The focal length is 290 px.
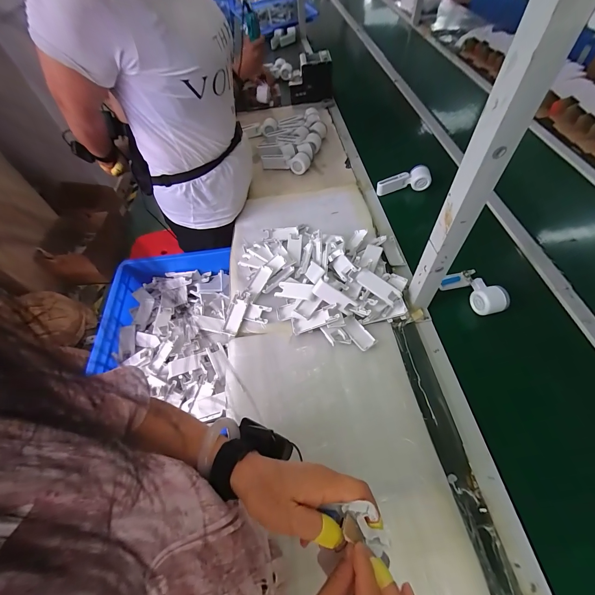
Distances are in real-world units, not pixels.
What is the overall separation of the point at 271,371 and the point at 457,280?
49.6 cm

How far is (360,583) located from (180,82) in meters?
0.772

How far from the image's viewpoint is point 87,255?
1529 millimetres

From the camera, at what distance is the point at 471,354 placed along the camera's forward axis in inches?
30.38

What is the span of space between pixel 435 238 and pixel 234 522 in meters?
0.496

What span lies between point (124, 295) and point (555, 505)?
118.2 centimetres

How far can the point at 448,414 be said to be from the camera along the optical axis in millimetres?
536

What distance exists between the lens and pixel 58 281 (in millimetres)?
1541

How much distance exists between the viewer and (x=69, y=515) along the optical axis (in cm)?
17.5

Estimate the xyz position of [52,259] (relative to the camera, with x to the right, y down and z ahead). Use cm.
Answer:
(-125.7, -19.7, 148.3)

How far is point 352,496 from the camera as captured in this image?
0.261 m

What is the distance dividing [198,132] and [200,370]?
54.8 centimetres

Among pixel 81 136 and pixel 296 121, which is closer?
pixel 81 136

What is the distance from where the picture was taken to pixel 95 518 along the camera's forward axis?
0.184 metres

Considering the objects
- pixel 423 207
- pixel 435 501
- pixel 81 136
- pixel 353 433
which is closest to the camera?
pixel 435 501

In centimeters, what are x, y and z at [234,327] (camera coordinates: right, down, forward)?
(-14.3, 6.8, 65.5)

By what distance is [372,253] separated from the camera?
2.289 feet

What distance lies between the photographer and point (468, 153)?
402 millimetres

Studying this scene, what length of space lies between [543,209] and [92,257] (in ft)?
6.872

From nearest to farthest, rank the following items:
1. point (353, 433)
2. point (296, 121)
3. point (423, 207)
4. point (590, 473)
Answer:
point (353, 433)
point (590, 473)
point (423, 207)
point (296, 121)

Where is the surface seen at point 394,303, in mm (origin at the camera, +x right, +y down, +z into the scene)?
(213, 12, 633)

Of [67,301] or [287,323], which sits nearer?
[287,323]

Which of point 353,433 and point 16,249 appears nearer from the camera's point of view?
point 353,433
